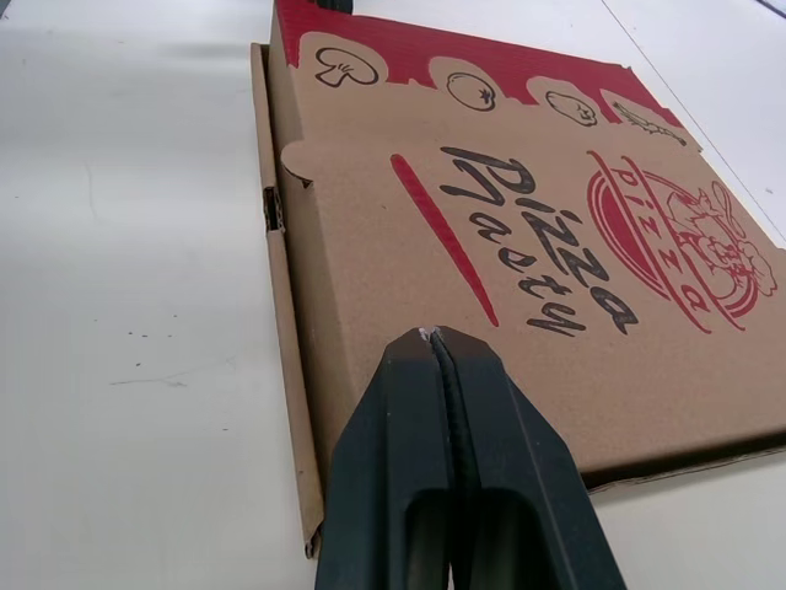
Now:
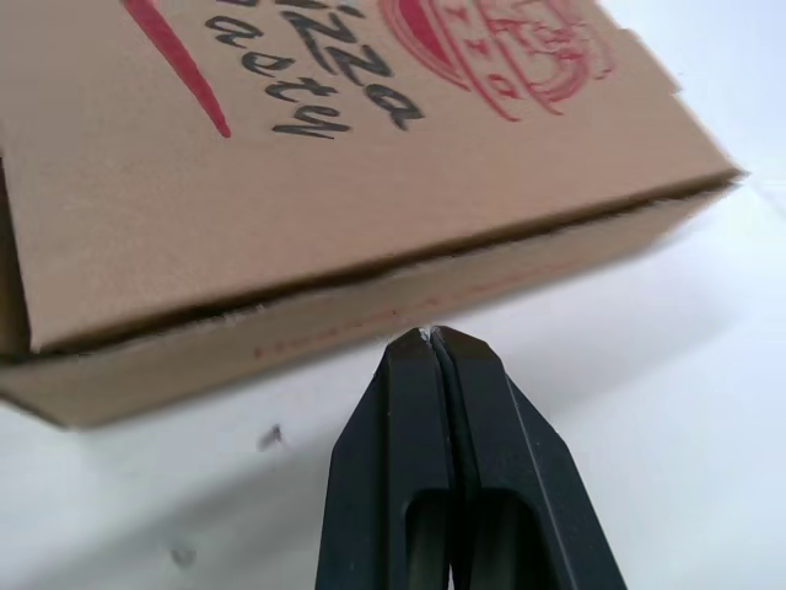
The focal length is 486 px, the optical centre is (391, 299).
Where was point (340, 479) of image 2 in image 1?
on the gripper
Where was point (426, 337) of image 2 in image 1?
on the gripper
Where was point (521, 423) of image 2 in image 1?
on the gripper
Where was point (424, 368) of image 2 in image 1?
on the gripper
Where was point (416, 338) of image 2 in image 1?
on the gripper
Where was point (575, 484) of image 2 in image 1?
on the gripper
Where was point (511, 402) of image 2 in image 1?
on the gripper
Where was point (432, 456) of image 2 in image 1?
on the gripper
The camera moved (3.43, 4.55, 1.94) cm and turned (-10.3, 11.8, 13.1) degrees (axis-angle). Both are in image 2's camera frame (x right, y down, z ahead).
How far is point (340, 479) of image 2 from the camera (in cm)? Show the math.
Same point in image 1: it moves with the camera, so can't triangulate
Depth ≈ 6.2 cm
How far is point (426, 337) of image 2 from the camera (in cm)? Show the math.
Same point in image 1: it moves with the camera, so can't triangulate
Depth ≈ 8.6 cm
